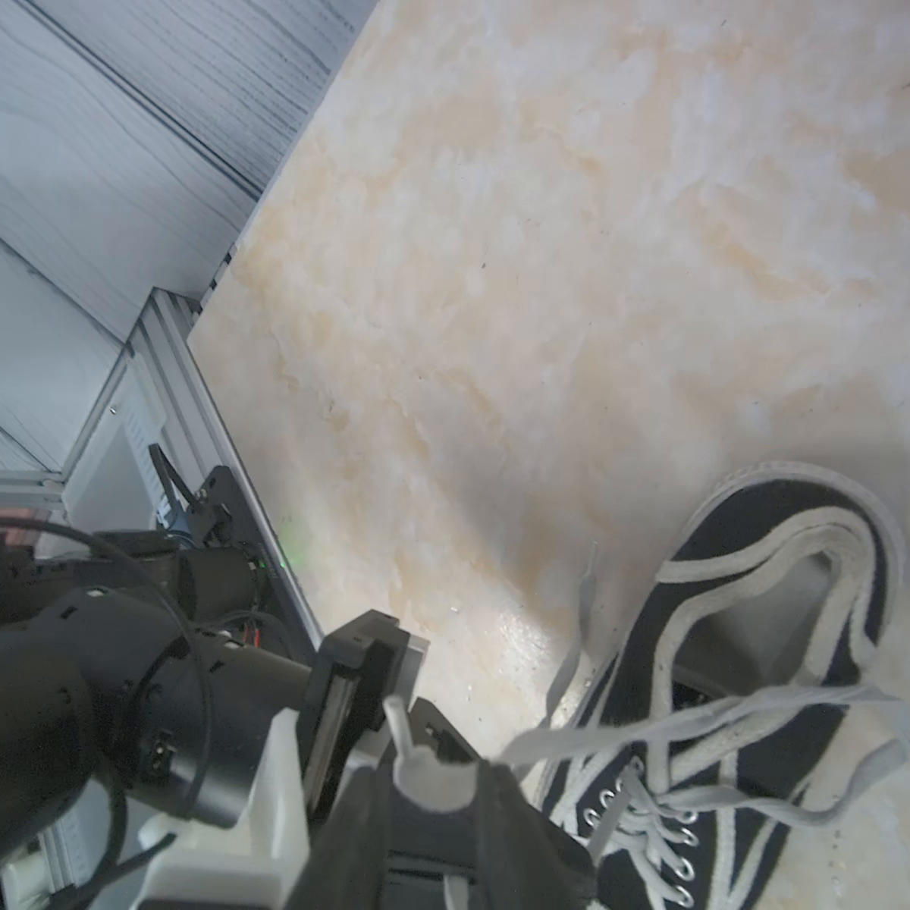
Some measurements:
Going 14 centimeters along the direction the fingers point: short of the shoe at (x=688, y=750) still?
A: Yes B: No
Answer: B
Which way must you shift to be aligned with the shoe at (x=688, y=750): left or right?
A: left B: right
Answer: B
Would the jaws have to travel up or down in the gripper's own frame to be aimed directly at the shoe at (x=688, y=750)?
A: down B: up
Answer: A
